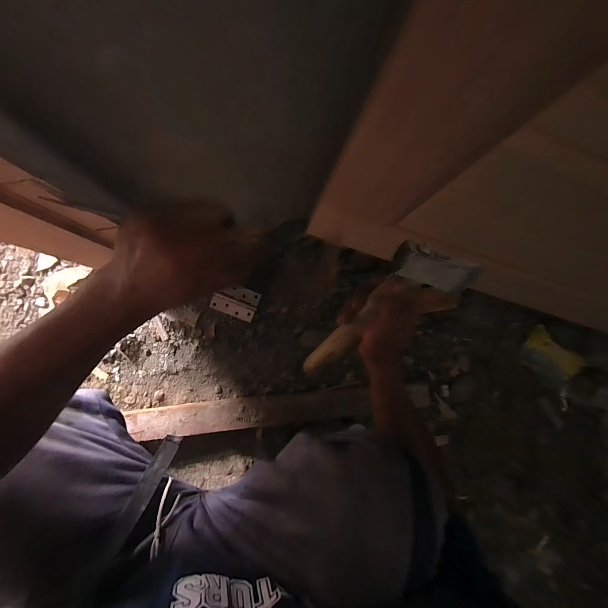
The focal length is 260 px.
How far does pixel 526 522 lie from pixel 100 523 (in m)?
0.880

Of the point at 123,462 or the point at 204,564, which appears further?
the point at 123,462

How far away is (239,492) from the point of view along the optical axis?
1.152 ft

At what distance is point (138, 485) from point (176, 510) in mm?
58

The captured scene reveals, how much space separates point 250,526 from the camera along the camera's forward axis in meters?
0.291

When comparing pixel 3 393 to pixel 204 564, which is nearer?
pixel 3 393

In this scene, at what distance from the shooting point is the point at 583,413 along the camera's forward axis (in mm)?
656

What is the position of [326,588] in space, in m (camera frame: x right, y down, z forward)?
(0.018, 0.232, 0.211)

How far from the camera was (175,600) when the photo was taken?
20.3cm

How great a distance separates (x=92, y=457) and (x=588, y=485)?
1.129 meters

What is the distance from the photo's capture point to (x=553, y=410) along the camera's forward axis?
0.678m

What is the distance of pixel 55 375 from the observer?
0.703 feet

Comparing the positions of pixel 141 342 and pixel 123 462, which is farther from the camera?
pixel 141 342

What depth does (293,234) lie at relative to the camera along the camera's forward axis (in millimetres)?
595

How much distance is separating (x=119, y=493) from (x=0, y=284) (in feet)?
2.031

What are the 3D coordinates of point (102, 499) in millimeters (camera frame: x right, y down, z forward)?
(-230, 223, 295)

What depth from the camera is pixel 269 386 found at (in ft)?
1.964

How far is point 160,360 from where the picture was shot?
58.1 centimetres

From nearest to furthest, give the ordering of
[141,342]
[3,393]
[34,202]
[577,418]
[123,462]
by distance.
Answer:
[3,393] < [34,202] < [123,462] < [141,342] < [577,418]

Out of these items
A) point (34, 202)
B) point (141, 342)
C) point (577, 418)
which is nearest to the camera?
point (34, 202)

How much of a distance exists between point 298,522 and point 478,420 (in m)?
0.578

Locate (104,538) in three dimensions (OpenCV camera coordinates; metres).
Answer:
(-0.221, 0.259, 0.286)

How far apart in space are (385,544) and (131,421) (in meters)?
0.532
